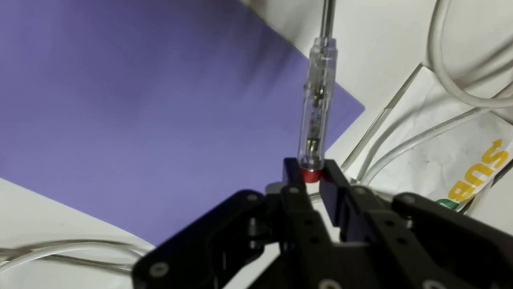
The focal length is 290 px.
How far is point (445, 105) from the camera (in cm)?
27.9
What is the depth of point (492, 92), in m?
0.28
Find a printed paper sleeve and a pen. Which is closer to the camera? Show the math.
Printed paper sleeve: pixel (448, 156), depth ≈ 30.1 cm
Pen: pixel (316, 108), depth ≈ 15.8 cm
Depths: 15.8 < 30.1
Closer to the camera: pen
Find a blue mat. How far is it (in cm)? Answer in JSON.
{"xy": [132, 121], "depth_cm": 26.5}
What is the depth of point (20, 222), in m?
0.30
